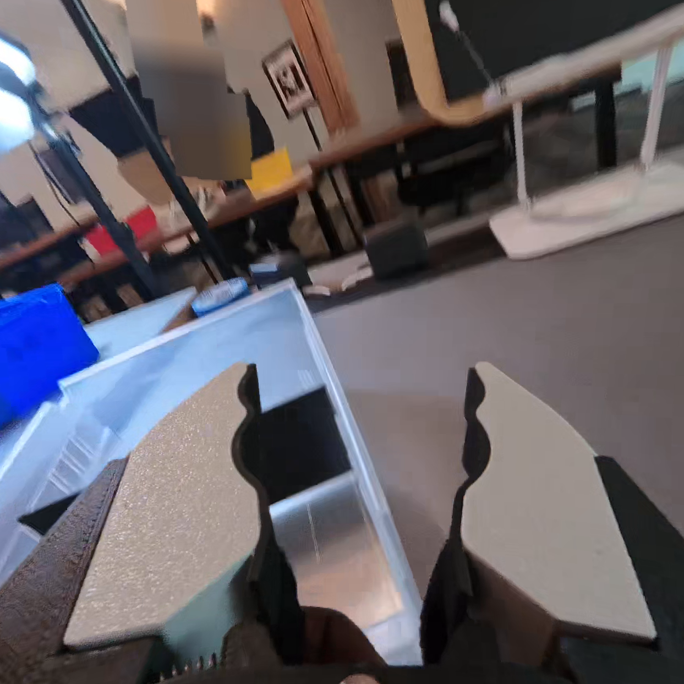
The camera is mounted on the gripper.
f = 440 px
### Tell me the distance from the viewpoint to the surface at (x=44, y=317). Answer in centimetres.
It's roughly 59.8 centimetres from the lens.

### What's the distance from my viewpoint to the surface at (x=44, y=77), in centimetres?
450.6 centimetres from the camera.

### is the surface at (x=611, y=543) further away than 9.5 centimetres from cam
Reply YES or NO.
NO

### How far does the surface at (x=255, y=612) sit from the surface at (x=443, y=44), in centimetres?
About 52.7 centimetres apart.

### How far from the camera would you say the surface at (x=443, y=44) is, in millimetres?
Around 466 millimetres.

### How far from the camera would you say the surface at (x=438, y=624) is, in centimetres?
18.5 centimetres from the camera.

